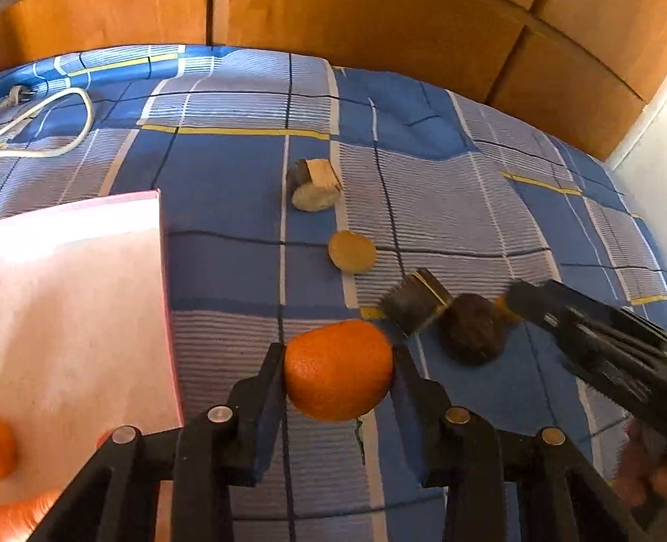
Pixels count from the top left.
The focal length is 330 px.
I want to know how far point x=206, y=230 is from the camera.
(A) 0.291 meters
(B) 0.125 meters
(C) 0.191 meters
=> C
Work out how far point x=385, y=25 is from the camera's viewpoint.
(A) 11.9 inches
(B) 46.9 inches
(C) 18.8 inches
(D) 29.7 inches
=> A
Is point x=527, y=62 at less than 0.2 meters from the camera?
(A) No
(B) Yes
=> A
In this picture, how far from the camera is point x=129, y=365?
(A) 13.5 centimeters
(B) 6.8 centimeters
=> A
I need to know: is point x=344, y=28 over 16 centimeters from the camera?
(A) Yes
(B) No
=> A
